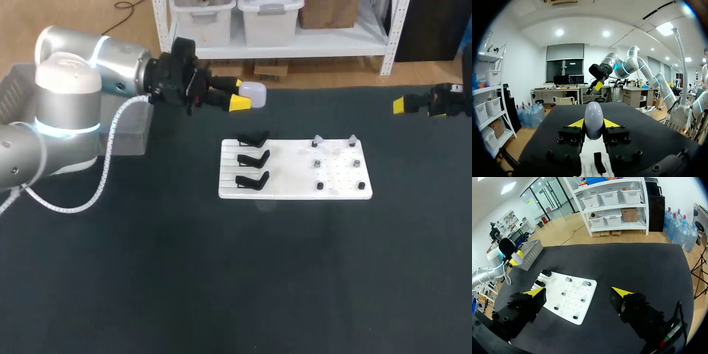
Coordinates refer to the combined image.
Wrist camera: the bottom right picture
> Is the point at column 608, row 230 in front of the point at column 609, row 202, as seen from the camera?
no
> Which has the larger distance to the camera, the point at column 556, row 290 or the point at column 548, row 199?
the point at column 548, row 199
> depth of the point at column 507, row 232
2.67 m
